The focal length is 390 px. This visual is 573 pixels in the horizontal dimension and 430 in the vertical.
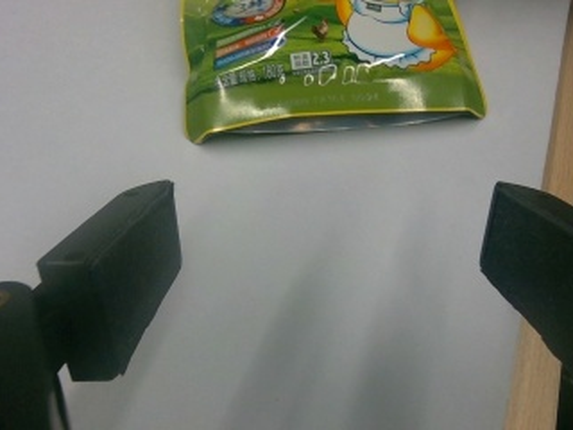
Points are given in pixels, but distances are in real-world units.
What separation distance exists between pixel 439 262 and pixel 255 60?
4.83 inches

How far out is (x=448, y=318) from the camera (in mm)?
130

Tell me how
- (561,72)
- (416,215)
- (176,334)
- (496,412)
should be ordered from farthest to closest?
(561,72) > (416,215) > (176,334) > (496,412)

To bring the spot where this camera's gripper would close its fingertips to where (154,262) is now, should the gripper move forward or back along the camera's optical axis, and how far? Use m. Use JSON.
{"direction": "back", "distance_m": 0.024}

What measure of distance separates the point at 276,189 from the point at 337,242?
36 millimetres

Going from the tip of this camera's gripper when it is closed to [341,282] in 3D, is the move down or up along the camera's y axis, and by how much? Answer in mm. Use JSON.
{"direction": "down", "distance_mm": 29}

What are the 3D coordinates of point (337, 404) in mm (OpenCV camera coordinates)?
(16, 58, 117)

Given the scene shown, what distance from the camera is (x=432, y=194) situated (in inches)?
6.28

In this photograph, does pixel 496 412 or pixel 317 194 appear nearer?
pixel 496 412

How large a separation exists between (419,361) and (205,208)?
0.099 m

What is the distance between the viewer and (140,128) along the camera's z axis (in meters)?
0.192

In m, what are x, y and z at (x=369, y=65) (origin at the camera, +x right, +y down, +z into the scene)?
(0.038, -0.068, 0.175)

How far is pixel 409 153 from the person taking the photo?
173 millimetres

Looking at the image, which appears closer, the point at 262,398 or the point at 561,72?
the point at 262,398

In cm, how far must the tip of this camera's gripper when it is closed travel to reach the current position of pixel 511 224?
4.7

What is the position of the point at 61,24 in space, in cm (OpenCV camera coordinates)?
(-14.0, -11.9, 24.9)

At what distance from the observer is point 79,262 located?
0.205 ft

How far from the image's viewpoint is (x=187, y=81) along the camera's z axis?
0.645 ft

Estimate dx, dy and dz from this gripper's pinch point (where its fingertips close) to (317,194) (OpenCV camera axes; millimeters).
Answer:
(3, -4, 56)

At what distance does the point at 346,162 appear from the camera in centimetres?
17.2

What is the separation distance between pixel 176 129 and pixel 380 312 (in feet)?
0.415

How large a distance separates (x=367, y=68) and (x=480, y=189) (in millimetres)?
73

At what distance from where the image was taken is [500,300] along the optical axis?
132 millimetres

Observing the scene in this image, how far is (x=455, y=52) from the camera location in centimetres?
18.1

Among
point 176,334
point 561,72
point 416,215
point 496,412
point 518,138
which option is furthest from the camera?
point 561,72
